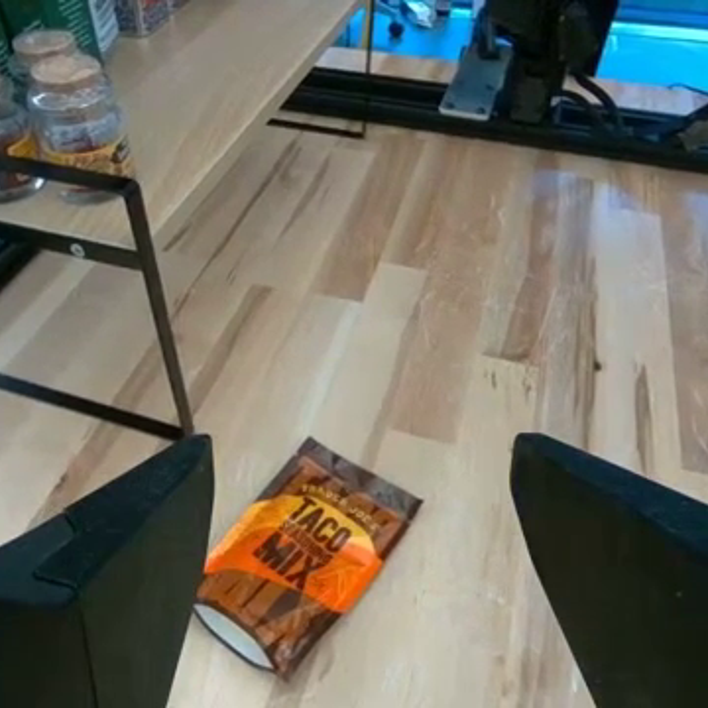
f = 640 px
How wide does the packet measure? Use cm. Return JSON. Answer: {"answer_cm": 7.5}
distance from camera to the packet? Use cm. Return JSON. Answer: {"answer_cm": 32.9}
